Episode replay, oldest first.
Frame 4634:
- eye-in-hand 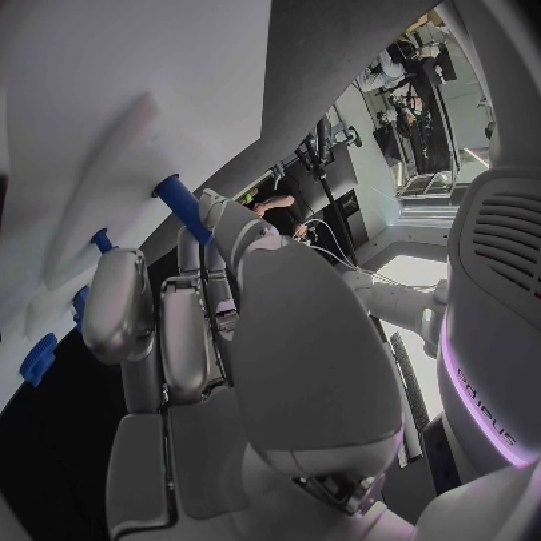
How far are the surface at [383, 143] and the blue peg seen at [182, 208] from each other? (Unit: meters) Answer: 3.34 metres
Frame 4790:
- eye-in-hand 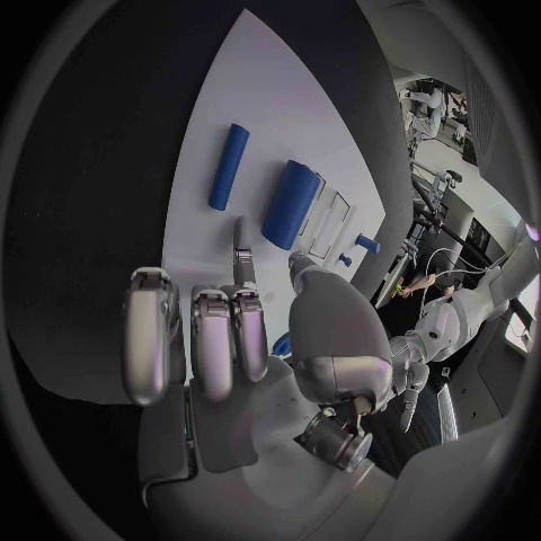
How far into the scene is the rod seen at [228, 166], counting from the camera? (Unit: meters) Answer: 0.09 metres
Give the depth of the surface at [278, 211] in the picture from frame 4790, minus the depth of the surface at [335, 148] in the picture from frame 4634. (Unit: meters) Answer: -1.23 metres
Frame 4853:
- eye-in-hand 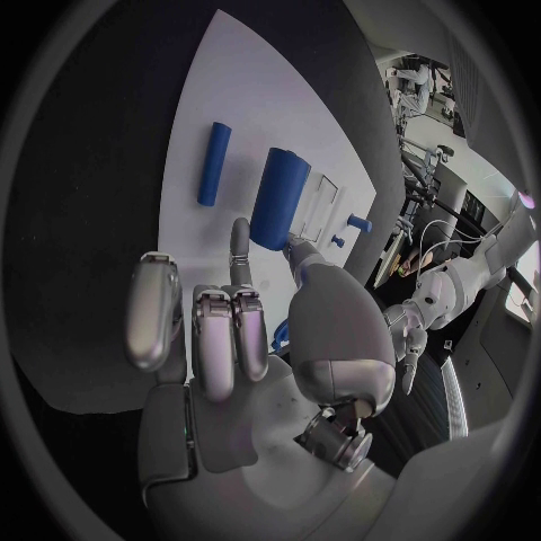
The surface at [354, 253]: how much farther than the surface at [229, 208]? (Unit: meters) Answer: 0.25 metres
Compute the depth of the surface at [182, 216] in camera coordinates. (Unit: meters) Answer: 0.11 metres
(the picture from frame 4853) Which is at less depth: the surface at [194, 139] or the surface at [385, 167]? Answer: the surface at [194, 139]
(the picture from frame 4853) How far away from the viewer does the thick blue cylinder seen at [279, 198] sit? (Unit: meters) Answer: 0.11 metres
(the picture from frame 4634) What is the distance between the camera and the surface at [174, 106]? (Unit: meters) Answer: 0.06 metres
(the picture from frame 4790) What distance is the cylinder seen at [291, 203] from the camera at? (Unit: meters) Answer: 0.12 metres
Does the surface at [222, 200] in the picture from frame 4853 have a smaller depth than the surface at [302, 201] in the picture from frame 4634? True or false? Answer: true
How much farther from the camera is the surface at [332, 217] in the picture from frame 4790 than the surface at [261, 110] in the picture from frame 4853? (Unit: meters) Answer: 0.06 metres
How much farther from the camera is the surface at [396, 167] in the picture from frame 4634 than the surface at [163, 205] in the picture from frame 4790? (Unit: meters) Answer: 2.44 metres
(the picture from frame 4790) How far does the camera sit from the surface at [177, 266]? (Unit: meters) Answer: 0.12 metres
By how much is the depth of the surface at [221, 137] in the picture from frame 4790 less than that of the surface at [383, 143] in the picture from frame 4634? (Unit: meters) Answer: 2.23 metres
